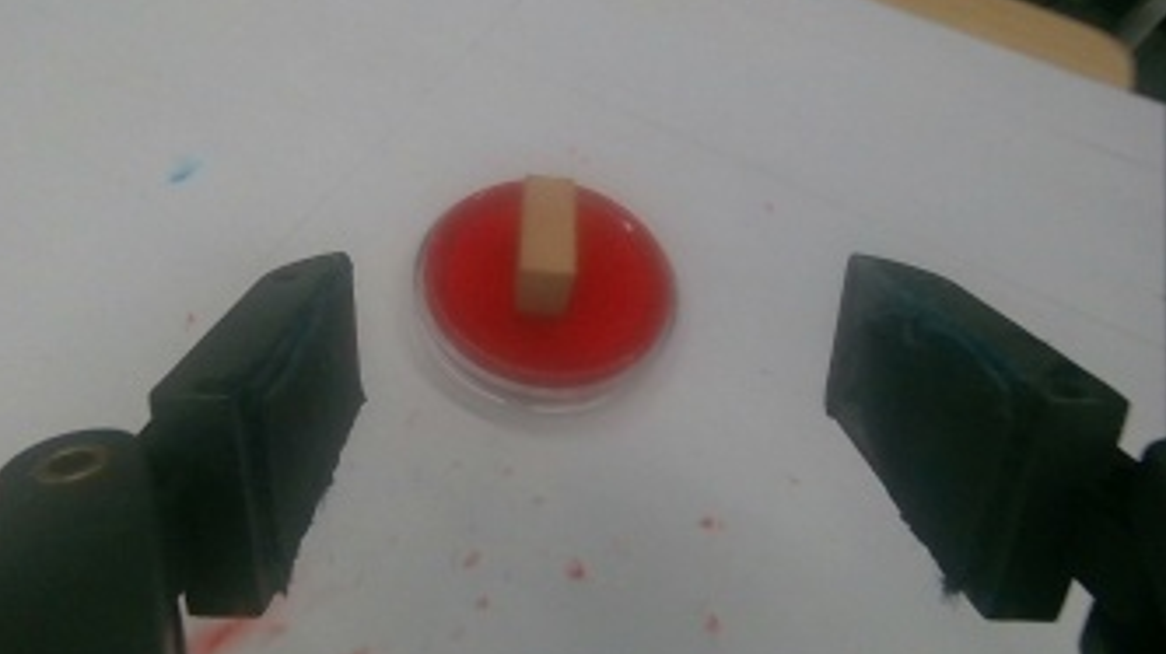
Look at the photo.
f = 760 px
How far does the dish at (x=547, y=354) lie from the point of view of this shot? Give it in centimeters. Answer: approx. 21.3 centimeters
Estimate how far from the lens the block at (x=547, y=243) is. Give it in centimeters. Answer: approx. 20.8 centimeters
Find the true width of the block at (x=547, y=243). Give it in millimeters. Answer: approx. 15 millimeters
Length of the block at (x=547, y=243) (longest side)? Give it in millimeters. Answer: approx. 40 millimeters
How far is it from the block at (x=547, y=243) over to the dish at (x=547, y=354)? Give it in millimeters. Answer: approx. 31 millimeters
